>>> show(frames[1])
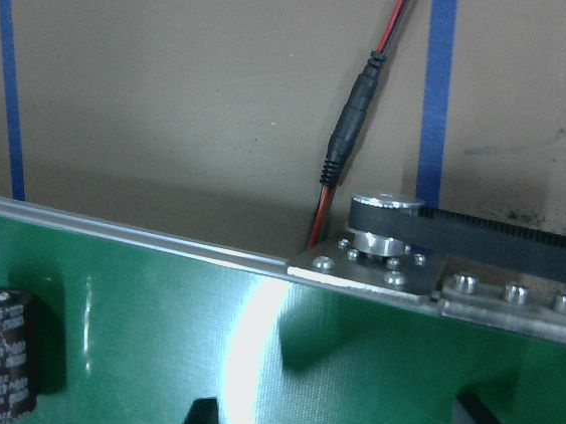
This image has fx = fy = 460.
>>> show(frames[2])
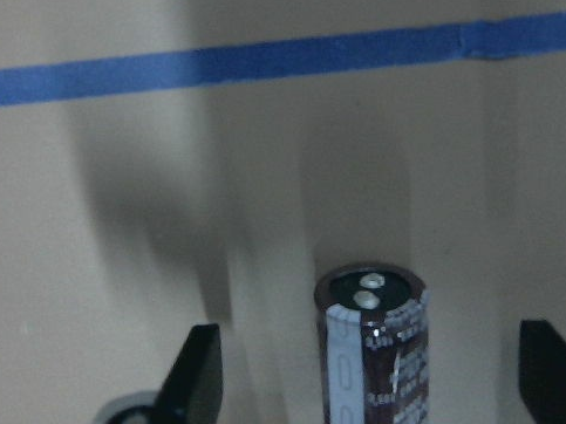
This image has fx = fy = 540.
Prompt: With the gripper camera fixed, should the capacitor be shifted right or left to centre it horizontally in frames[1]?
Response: Right

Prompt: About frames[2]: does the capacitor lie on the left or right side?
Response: Right

